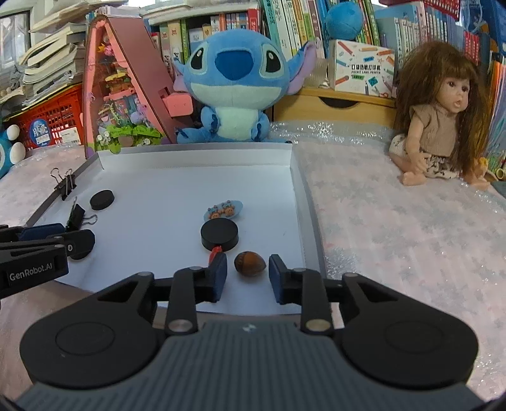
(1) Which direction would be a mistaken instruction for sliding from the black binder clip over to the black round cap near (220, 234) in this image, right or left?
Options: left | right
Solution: left
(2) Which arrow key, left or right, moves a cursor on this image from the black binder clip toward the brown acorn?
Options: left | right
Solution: right
